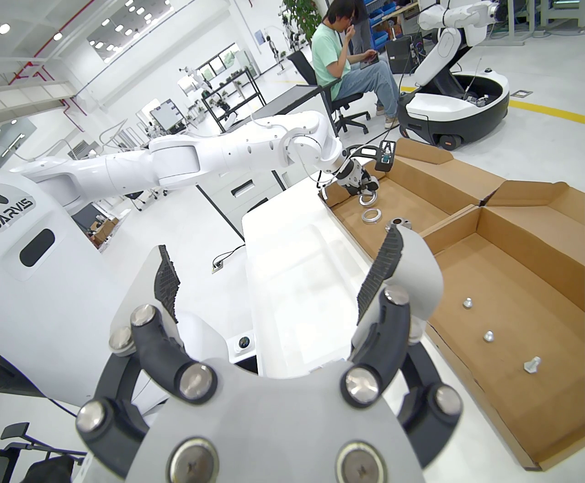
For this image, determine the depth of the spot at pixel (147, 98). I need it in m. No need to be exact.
Roughly 4.99 meters.

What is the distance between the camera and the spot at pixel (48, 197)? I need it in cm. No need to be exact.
It's 34 centimeters away.

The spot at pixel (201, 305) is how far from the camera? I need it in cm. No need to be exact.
It's about 172 centimeters away.

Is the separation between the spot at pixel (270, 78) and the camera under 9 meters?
Yep

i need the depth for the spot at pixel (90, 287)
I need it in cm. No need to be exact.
About 36 centimeters from the camera.

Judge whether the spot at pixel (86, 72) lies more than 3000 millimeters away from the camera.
Yep

